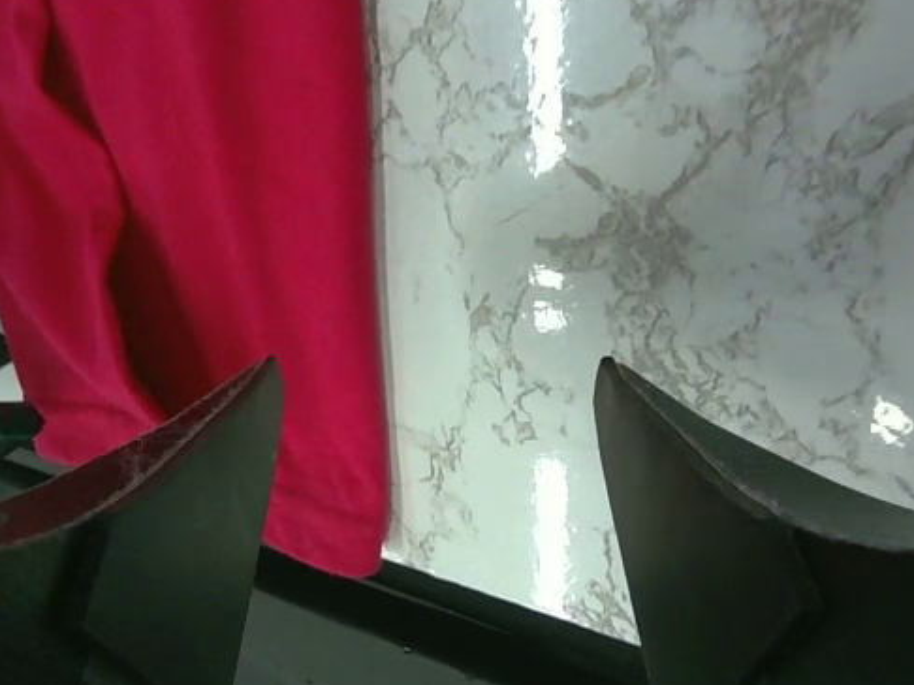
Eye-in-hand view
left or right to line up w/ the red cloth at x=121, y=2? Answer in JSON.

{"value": "left"}

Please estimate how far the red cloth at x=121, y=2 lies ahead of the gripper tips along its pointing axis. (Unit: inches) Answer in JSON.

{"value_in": 4.0}

